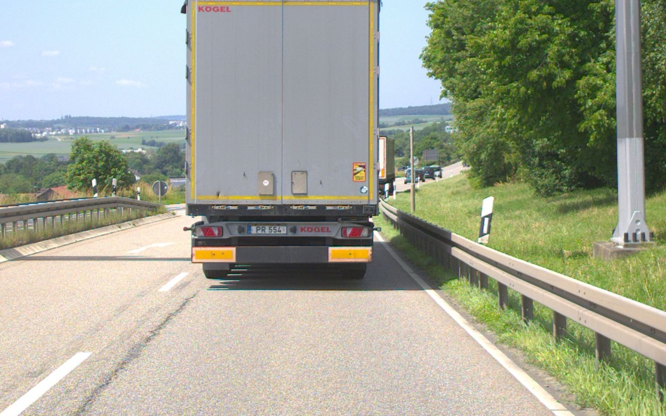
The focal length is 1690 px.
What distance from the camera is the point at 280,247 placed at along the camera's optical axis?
22425mm

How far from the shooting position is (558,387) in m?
12.4

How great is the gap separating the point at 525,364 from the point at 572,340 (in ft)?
1.77

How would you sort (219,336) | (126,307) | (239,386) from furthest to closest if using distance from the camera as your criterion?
(126,307) → (219,336) → (239,386)

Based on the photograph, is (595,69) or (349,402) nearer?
(349,402)

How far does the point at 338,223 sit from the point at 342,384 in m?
12.1

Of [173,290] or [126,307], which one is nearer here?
[126,307]

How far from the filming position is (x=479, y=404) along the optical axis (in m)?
11.6

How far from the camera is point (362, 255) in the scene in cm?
2163

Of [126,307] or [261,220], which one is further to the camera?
[261,220]

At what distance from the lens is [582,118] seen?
150 feet

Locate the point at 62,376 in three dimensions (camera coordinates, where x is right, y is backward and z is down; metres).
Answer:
(-2.10, -13.05, 1.30)

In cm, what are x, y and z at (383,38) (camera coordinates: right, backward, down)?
(70, -2360, -235)

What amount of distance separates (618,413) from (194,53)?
11.8m

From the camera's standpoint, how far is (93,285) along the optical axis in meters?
23.5

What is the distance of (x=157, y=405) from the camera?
11.3 m

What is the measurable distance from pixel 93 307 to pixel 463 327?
15.7 feet

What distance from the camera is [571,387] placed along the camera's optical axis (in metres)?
12.3

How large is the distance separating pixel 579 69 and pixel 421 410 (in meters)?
34.4

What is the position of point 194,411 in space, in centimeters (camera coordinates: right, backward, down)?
(-91, -1103, 133)

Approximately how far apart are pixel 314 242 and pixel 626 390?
13.1 metres

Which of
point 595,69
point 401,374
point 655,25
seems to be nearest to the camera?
point 401,374

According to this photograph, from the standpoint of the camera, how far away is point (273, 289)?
22641 mm
